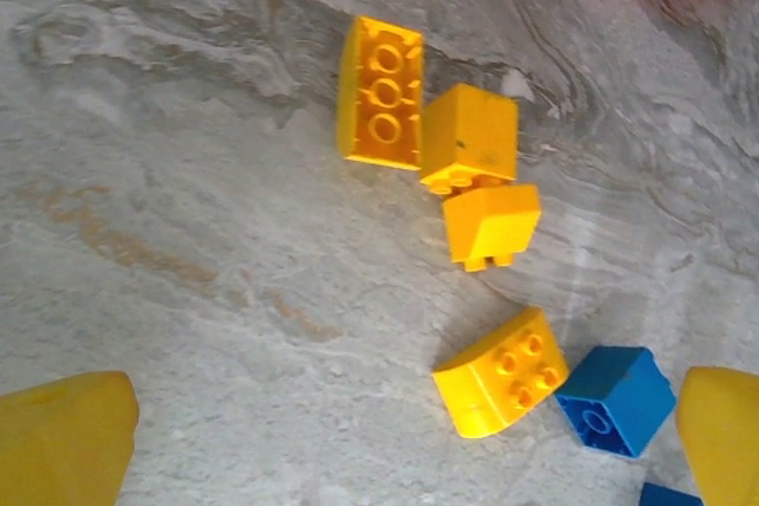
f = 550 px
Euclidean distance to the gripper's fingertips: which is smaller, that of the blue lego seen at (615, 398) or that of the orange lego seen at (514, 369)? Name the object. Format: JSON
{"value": "orange lego"}

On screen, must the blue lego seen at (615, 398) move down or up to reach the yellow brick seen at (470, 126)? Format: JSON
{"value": "up"}

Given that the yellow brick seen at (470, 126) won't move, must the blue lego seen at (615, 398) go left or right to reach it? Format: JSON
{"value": "left"}

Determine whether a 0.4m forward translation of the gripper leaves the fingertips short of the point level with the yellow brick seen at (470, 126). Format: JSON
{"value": false}

